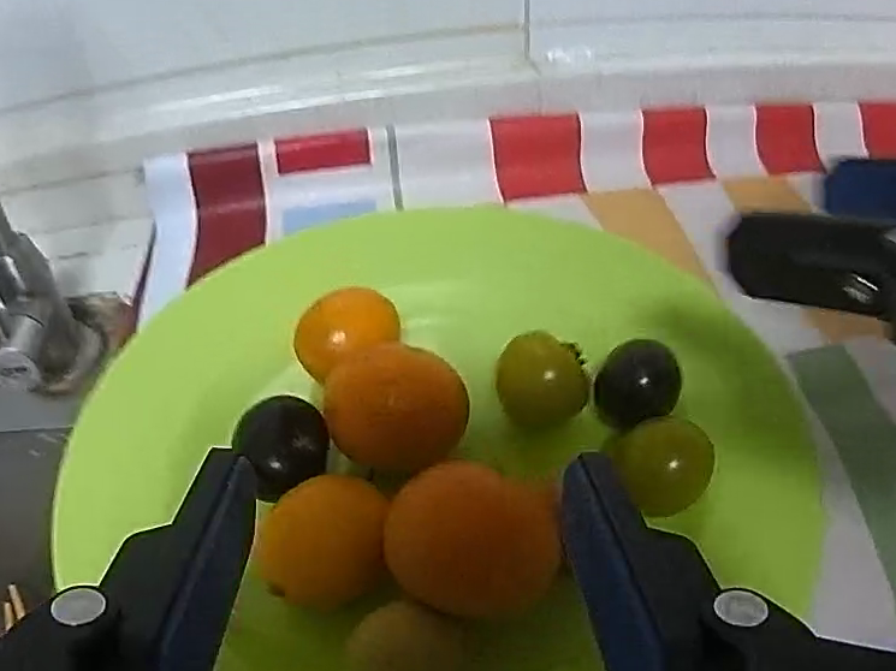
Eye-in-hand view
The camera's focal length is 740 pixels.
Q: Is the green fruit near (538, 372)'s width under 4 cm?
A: Yep
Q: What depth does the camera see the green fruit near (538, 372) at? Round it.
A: ~20 cm
